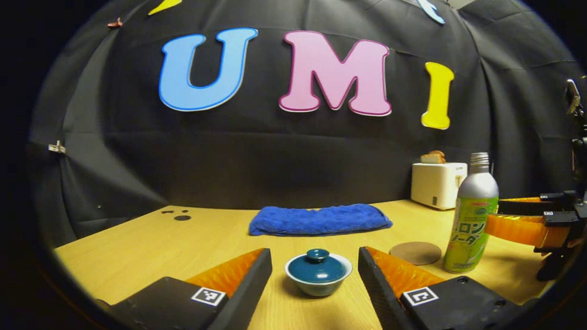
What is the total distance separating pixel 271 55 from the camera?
0.492m

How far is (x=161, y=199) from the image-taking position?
1.828ft

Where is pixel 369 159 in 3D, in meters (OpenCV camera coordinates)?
(0.228, -0.020, 0.547)

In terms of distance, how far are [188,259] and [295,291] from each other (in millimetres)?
186

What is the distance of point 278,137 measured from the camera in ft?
1.727

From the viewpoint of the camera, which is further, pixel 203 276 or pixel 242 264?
pixel 242 264

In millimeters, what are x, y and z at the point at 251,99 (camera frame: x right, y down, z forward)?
(-120, -206, 503)

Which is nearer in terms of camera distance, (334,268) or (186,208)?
(334,268)

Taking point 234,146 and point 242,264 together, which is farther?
point 234,146

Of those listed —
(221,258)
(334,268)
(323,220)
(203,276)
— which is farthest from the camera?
(323,220)

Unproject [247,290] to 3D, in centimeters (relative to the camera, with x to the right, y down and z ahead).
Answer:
(-2.9, 8.1, 8.6)

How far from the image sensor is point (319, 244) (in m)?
0.331

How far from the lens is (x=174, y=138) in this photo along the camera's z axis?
504 millimetres

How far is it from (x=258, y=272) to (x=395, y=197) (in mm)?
589

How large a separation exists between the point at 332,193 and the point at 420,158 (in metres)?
0.337

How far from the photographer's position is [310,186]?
1.830 feet

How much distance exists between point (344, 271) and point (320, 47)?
24.97 inches

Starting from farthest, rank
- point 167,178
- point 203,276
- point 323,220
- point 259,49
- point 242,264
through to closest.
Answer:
point 167,178 → point 259,49 → point 323,220 → point 242,264 → point 203,276

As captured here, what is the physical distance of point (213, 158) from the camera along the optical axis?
0.530 metres

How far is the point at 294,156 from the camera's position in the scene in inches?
21.22

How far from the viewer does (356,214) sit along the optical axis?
42.8cm

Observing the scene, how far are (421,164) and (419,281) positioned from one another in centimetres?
57.7

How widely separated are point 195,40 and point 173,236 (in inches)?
25.54
